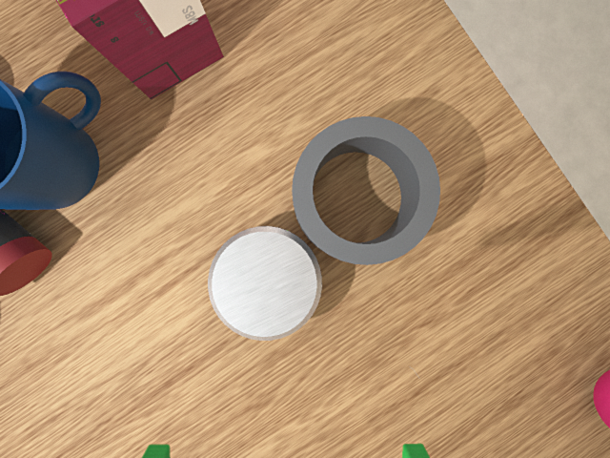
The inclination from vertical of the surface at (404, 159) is 1 deg.
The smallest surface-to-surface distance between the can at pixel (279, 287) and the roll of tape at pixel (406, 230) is 0.004 meters.
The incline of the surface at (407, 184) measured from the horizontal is 90 deg.
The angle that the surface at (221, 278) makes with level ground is 0 deg.
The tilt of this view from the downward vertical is 1 deg.
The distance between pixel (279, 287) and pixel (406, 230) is 0.100 meters.
